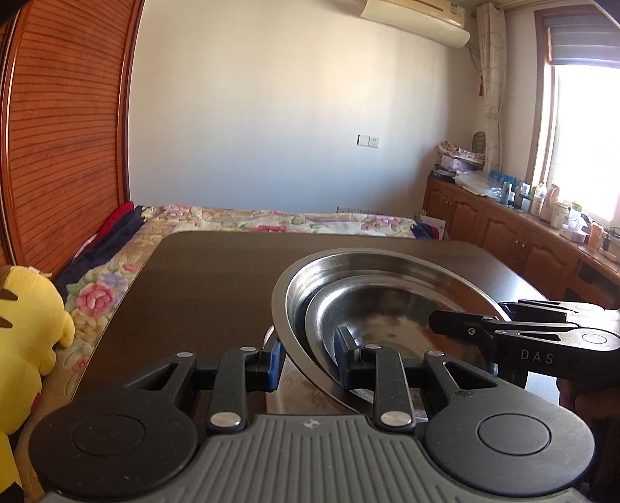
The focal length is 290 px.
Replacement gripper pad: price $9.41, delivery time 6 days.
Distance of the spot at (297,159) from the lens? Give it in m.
2.04 m

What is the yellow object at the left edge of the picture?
It is a yellow plush toy with brown stripes on its back.

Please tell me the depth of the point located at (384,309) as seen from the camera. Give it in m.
0.22 m

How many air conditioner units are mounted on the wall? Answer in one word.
One

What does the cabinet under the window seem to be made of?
Reddish-brown wood

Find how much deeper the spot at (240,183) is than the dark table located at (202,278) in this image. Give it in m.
1.69 m

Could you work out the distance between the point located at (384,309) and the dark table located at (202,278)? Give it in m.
0.25 m

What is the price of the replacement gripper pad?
The replacement gripper pad costs $9.41.

